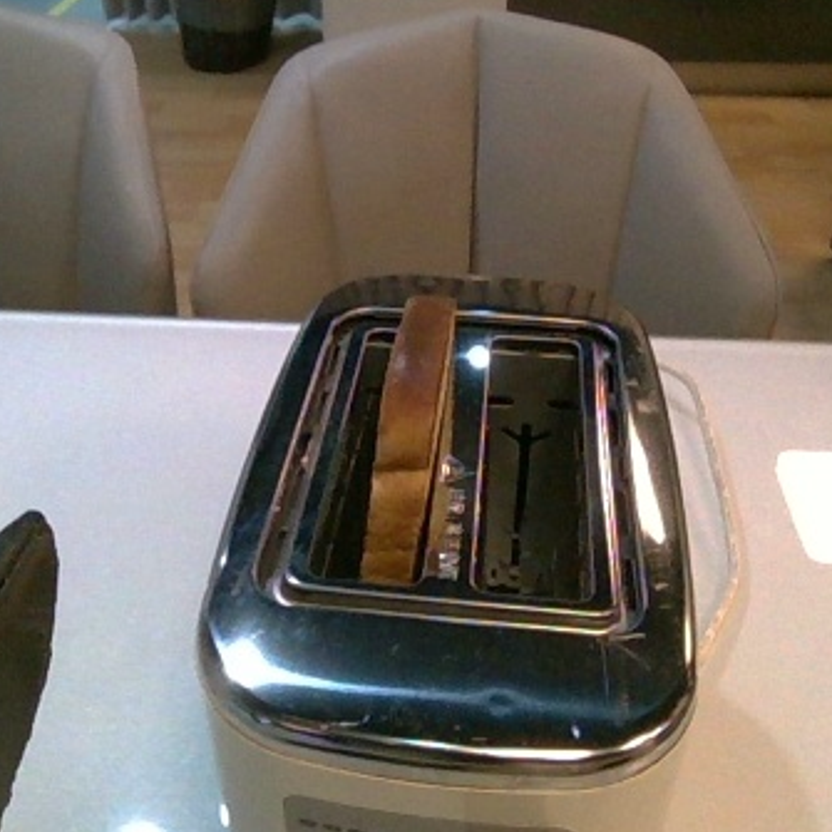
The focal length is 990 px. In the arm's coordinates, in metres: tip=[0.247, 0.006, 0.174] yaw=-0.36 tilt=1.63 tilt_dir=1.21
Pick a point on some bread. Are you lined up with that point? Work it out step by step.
Bread: pixel (411, 430)
Spot straight below the gripper: below the image
Gap right in the image ≈ -0.001 m
Gap up in the image ≈ 0.207 m
Image right, in the arm's axes = (cos(yaw), sin(yaw)) = (cos(-0.36), sin(-0.36)) = (0.936, -0.352)
Image up, in the arm's axes = (-sin(yaw), cos(yaw)) = (0.352, 0.936)
Move = gap right · image right + gap up · image up = -0.001 · (0.936, -0.352) + 0.207 · (0.352, 0.936) = (0.072, 0.194) m
New position = tip + move = (0.247, 0.006) + (0.072, 0.194) = (0.319, 0.200) m
Length of the move = √(0.072² + 0.194²) = 0.207 m
Lined up (within 0.02 m)? 0.207 ≥ 0.02, so no
